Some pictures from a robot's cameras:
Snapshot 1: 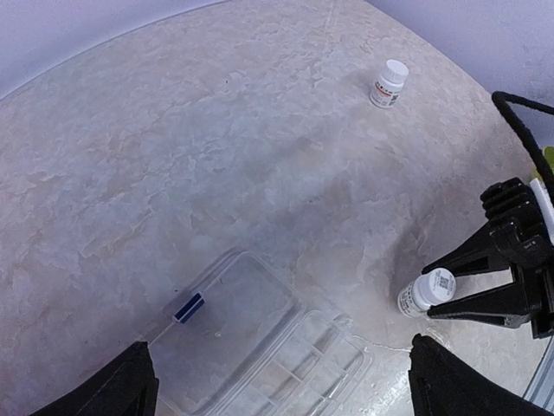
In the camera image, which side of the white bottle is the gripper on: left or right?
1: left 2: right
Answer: 1
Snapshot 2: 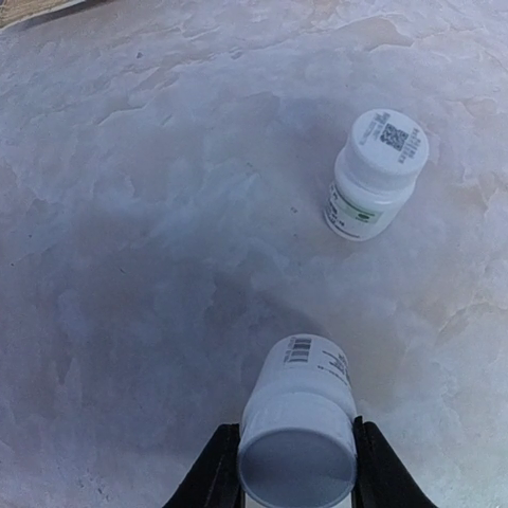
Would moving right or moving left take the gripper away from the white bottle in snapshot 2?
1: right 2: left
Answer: 2
